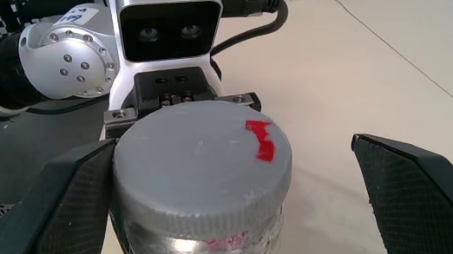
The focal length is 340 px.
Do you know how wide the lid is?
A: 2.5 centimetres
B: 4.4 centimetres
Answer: B
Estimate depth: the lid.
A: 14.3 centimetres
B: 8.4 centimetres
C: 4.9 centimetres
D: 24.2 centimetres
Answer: B
